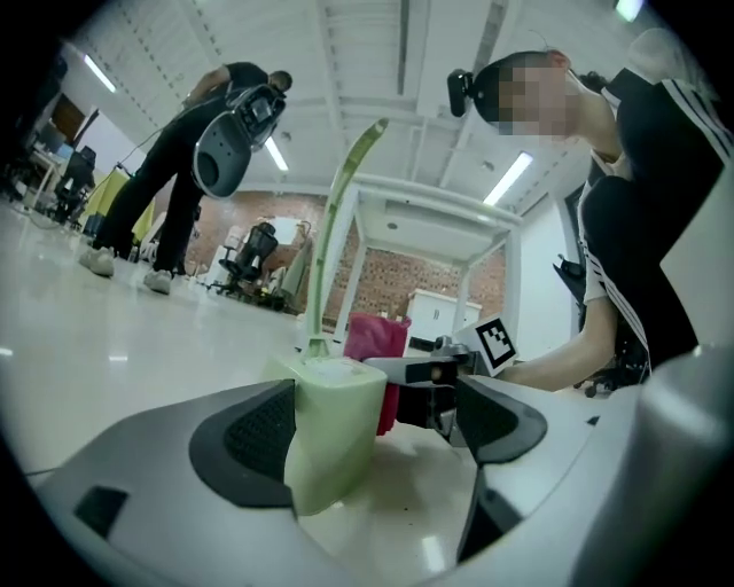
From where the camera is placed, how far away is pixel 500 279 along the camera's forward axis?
114.86 inches

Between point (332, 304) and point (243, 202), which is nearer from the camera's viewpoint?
point (332, 304)

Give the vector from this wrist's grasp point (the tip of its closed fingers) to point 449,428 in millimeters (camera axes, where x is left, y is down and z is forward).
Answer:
(-79, 102, 51)

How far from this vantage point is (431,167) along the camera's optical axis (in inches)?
99.79

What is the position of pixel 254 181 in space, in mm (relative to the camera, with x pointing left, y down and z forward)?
(3022, -2831, 3436)

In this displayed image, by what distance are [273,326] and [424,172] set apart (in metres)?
3.270

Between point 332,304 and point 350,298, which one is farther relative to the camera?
point 332,304

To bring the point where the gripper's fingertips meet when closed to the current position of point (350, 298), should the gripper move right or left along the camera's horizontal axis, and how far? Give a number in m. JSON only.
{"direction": "left", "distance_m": 0.163}

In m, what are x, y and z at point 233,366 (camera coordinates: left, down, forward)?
(0.293, 0.153, 0.290)

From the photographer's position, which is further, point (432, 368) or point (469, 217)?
point (469, 217)

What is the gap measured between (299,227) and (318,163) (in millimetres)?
1553

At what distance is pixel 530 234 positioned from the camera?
2.379 meters

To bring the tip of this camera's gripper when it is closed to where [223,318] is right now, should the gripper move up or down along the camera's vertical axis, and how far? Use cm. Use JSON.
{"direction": "down", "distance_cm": 6.6}

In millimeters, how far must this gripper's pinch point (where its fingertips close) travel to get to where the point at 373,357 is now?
88

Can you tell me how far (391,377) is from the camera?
0.177m

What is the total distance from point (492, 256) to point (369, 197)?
329.9cm

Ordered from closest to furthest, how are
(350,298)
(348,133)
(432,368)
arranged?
(432,368) → (350,298) → (348,133)

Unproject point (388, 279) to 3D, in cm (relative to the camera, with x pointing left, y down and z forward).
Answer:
(-24.9, -24.0, 291.9)

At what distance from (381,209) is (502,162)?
279.6 cm

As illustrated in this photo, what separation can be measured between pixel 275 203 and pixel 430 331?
398.3cm

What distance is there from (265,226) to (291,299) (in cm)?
116.8

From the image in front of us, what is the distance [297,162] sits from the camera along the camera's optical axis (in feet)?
9.626

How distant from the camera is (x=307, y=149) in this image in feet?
8.551

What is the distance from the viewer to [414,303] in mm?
2412

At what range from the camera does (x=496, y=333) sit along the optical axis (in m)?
0.188

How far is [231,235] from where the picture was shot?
2812 millimetres

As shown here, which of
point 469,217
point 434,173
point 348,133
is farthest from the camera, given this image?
point 434,173
